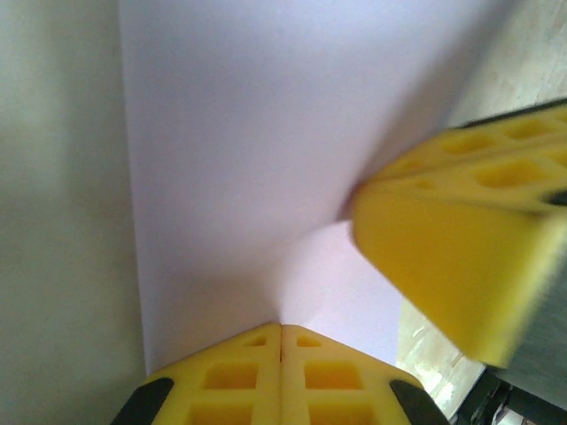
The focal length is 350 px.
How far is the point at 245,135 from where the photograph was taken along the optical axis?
0.069 m

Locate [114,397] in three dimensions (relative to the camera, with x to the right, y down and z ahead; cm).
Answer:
(-3.1, 3.5, 6.6)

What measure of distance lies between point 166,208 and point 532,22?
0.181 m

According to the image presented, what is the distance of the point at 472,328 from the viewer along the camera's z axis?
0.062m

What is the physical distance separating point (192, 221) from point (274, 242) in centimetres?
2.3

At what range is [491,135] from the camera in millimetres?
81

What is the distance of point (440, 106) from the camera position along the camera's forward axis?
0.119 meters

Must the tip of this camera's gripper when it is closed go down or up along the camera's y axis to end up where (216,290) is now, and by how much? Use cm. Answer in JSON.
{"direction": "up", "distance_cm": 1.8}

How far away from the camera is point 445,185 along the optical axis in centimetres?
6.8

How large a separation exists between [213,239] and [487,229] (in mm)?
49

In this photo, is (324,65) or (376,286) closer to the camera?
(324,65)

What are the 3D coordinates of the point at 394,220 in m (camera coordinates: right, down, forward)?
(0.024, 0.001, 0.071)

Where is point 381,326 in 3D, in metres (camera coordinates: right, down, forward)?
(0.041, 0.043, 0.136)

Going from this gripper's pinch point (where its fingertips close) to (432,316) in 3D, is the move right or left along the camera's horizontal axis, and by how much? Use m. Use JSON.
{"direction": "right", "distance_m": 0.030}

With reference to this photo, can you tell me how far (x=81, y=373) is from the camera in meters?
0.060

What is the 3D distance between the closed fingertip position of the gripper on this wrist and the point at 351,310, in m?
0.033

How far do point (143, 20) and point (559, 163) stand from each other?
0.252 ft

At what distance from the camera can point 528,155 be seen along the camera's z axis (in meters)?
0.066

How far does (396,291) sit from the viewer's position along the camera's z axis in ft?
0.449

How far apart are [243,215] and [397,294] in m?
0.089

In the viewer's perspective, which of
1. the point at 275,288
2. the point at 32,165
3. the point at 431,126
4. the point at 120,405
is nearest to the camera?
the point at 32,165

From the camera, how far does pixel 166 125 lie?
5.8 cm

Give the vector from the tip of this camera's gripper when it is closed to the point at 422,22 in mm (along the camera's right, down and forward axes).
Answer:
(40, -89, 4)

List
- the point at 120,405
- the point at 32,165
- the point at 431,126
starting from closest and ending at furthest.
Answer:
the point at 32,165 < the point at 120,405 < the point at 431,126

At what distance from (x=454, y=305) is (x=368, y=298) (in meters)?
0.059

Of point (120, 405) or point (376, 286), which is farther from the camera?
point (376, 286)

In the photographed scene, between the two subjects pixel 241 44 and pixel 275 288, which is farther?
pixel 275 288
